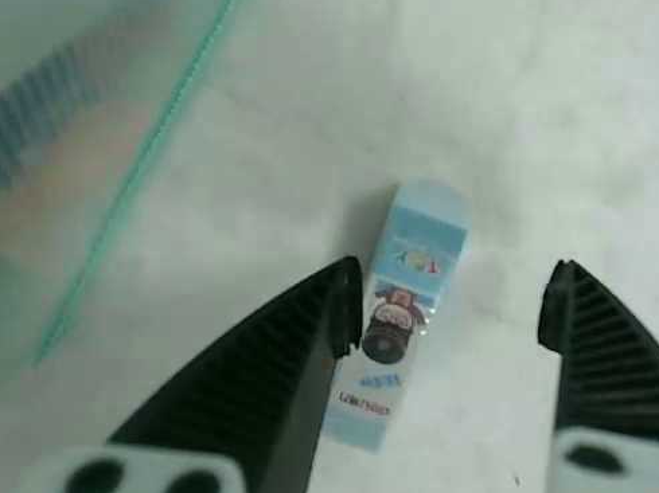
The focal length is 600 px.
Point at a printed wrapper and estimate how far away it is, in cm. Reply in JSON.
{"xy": [400, 316], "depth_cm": 13.2}
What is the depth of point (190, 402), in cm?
9.1
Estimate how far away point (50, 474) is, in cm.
7.3
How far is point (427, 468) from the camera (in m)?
0.17
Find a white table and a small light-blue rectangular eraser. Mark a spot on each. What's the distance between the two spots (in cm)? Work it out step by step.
White table: pixel (628, 26), depth ≈ 13.5 cm
Small light-blue rectangular eraser: pixel (413, 249), depth ≈ 13.4 cm
Offset across the image ≈ 6.9 cm
Depth offset = 13.5 - 13.4 = 0.1 cm
Total distance = √(offset across the image² + depth offset²) = √(6.9² + 0.1²) = 6.9 cm
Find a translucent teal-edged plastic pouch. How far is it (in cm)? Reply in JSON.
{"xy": [78, 40], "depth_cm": 14.0}
